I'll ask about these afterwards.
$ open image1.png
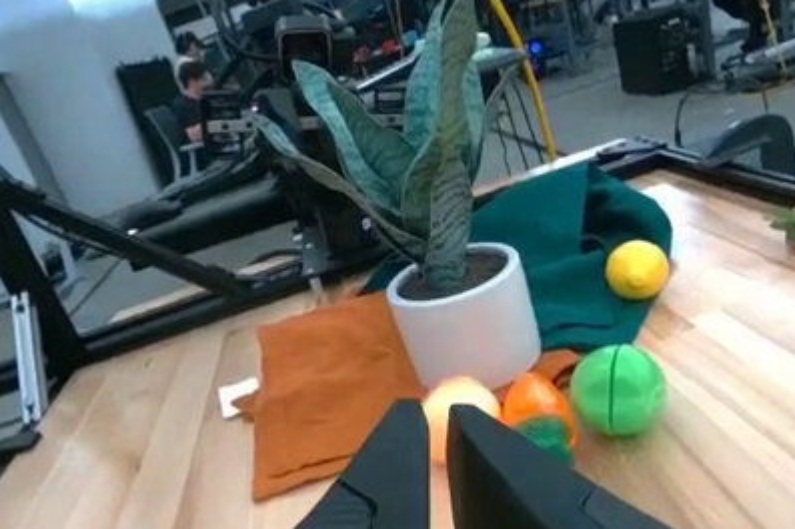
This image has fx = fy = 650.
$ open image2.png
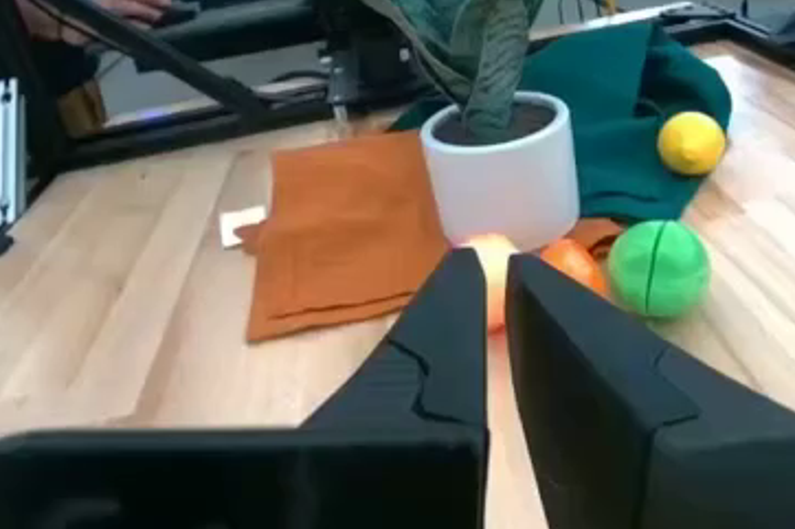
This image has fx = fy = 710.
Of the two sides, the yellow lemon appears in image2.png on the right.
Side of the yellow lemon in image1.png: right.
